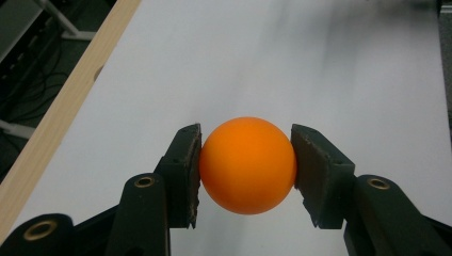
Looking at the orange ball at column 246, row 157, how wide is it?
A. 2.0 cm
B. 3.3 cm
B
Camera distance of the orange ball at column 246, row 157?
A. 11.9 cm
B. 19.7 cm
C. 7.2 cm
C
